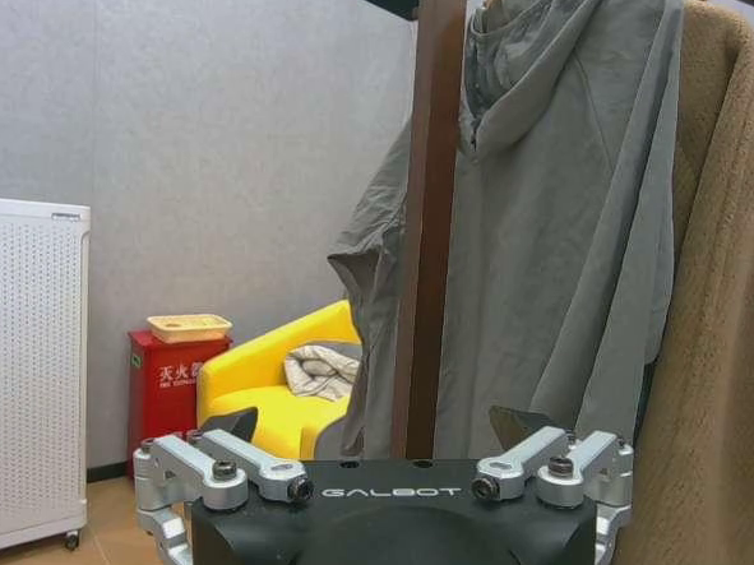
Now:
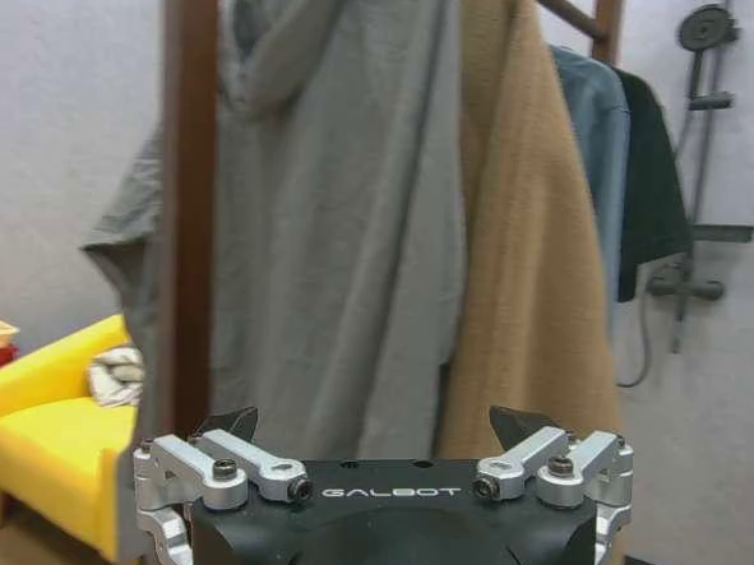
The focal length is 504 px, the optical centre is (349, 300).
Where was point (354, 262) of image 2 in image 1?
[570, 275]
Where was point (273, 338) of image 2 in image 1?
[493, 335]
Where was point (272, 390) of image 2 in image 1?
[490, 377]
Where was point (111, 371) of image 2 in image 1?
[302, 365]
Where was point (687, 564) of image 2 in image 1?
out of view
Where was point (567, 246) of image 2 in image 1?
out of view
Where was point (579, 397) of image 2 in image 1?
out of view
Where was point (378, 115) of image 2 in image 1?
[598, 156]
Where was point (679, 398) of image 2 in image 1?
out of view
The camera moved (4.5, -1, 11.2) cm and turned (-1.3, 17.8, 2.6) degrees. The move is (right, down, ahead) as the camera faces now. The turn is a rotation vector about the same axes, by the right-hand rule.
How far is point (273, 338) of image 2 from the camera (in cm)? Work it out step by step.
Match in image 1: (493, 335)
Lens distortion: small
Corrected for the turn = (493, 335) rotated by (1.3, -17.8, -2.6) degrees = (334, 319)
Disparity in x = 334 − 273 = 61 px
Pixels from centre = 334 − 349 = -15 px
Depth = (focal length × move right − pixels from centre × move ahead) / disparity = (504 × 4.5 − (-15) × 11.2) / 61 = (2268 − (-168)) / 61 = 2436 / 61 = 39.9 cm
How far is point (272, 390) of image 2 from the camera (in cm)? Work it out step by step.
Match in image 1: (490, 377)
Lens distortion: small
Corrected for the turn = (490, 377) rotated by (1.3, -17.8, -2.6) degrees = (333, 360)
Disparity in x = 333 − 272 = 61 px
Pixels from centre = 333 − 349 = -16 px
Depth = (focal length × move right − pixels from centre × move ahead) / disparity = (504 × 4.5 − (-16) × 11.2) / 61 = (2268 − (-179.2)) / 61 = 2447.2 / 61 = 40.1 cm
